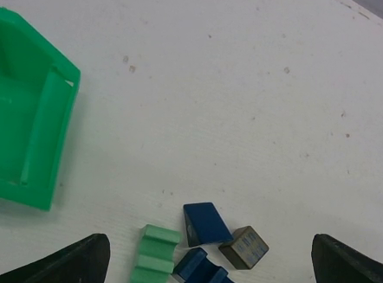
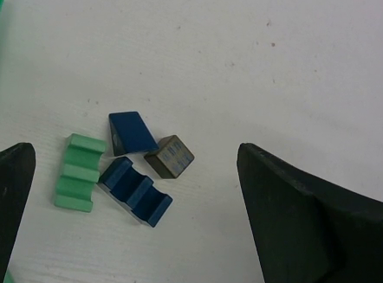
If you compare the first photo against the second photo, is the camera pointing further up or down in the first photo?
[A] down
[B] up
B
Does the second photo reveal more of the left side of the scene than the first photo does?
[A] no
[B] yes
A
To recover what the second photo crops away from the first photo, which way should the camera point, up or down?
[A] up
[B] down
A
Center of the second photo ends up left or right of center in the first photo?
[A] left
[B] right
B
